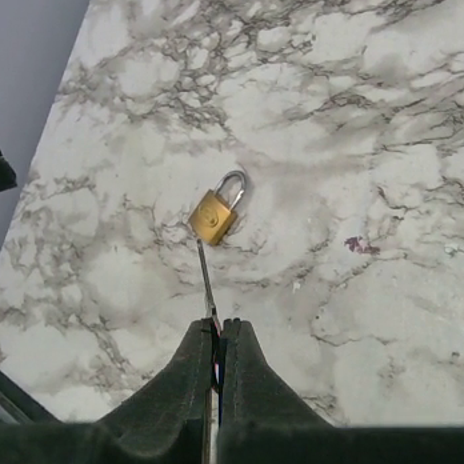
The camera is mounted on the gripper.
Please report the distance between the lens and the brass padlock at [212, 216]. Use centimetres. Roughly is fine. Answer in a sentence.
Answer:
The z-distance from the camera to the brass padlock at [212, 216] is 40 cm.
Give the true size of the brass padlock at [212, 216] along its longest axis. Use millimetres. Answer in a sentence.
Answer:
Measured along its longest side, the brass padlock at [212, 216] is about 59 mm.
